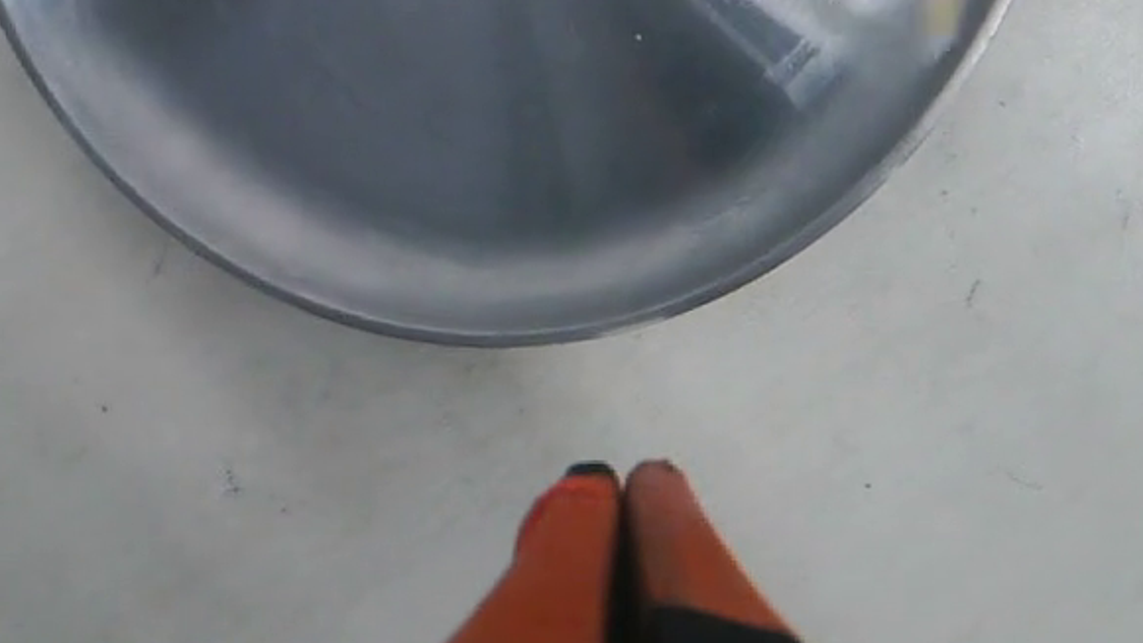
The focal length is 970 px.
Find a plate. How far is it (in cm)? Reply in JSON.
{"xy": [484, 268], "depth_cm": 25.5}
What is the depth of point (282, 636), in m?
0.288
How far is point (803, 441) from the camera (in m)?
0.262
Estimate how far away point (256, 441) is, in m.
0.277
